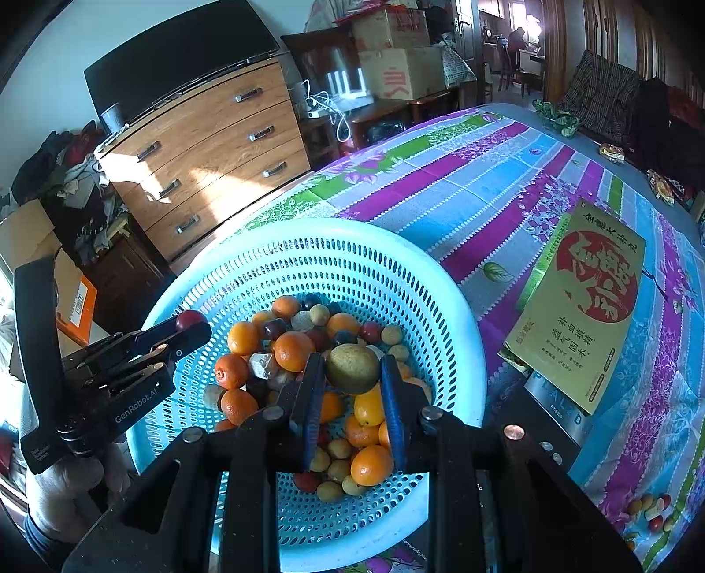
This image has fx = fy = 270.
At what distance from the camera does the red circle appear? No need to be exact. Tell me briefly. It's 19 centimeters away.
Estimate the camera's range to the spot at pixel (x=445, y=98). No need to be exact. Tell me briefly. The camera is 131 centimeters from the spot at pixel (x=445, y=98).
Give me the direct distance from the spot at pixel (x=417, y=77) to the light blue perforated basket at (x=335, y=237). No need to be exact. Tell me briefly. The distance is about 139 centimeters.
